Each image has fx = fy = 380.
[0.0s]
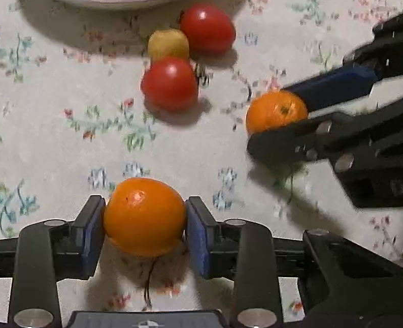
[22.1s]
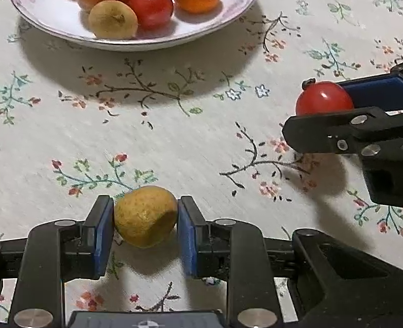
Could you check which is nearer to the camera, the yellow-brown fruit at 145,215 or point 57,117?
the yellow-brown fruit at 145,215

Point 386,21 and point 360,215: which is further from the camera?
point 386,21

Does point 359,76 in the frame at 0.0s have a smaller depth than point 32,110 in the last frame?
yes

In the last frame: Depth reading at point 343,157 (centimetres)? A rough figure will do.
21 centimeters

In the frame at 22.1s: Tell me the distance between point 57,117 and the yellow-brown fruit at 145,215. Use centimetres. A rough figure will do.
9 centimeters

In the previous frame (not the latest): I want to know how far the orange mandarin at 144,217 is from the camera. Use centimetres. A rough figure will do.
14 centimeters

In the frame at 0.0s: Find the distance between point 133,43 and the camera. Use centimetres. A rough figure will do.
23 centimeters

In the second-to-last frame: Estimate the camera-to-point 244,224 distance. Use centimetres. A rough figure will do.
12 centimeters

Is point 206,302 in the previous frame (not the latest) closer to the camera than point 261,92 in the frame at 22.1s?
yes

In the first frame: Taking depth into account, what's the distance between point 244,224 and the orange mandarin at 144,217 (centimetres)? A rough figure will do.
4 centimeters

